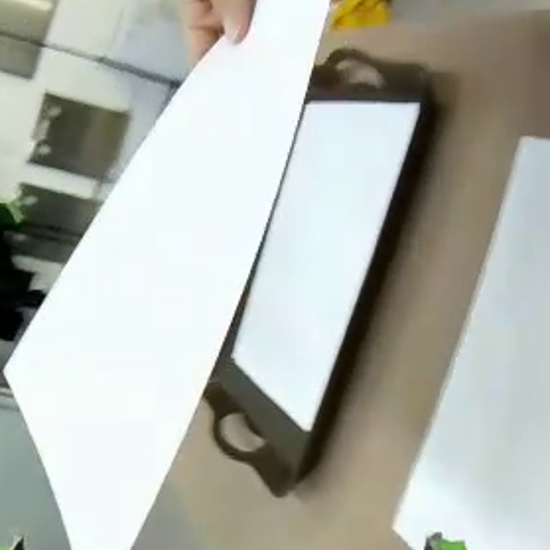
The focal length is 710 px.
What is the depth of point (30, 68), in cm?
364.0
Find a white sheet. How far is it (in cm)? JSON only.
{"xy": [347, 158], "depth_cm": 64.2}
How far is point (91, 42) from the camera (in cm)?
368.9
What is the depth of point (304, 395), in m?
0.644
